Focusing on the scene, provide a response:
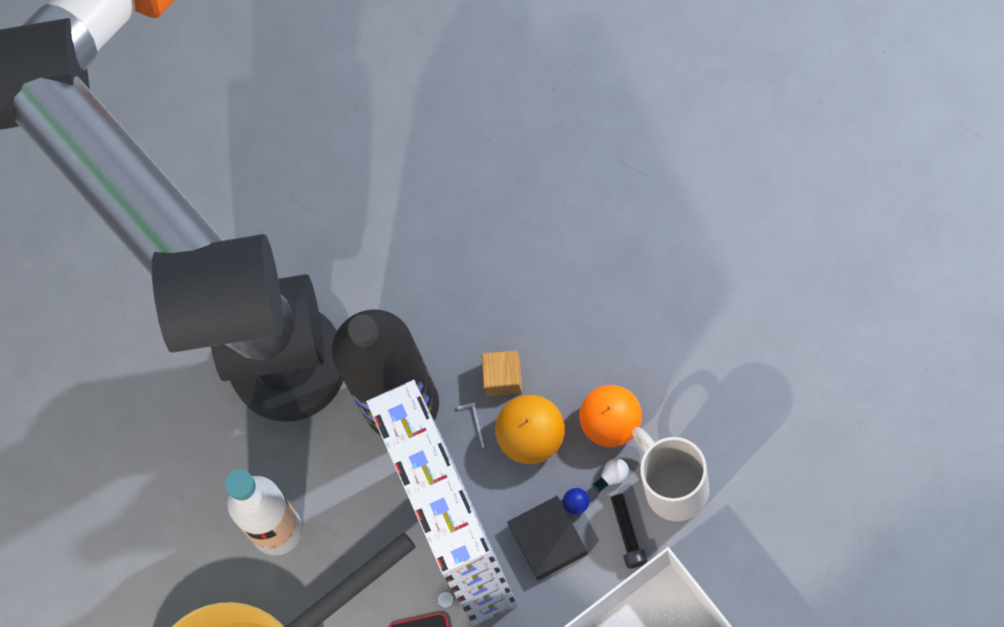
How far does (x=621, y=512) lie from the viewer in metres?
3.297

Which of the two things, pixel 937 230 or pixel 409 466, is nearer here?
pixel 409 466

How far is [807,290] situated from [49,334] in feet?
2.889

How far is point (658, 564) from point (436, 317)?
399 millimetres

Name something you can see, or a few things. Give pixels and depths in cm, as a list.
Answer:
- coin (445, 599): 330.6 cm
- box (441, 502): 303.3 cm

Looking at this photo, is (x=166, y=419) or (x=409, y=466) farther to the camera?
(x=166, y=419)

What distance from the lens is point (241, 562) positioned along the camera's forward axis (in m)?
3.344

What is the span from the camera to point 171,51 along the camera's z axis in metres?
3.530

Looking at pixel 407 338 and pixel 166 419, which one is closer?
pixel 407 338

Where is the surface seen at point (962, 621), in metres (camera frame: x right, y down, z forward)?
(0.506, 0.339, 3.244)

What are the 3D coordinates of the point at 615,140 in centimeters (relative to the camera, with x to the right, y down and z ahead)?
(13.2, -20.2, 344.3)

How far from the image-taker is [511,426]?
10.783 feet

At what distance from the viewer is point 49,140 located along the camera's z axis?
9.909 ft

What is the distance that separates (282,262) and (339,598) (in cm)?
44.2

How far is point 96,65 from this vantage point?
3.534 meters

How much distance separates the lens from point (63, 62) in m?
3.034

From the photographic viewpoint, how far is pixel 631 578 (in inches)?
126.62

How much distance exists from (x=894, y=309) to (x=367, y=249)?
612mm
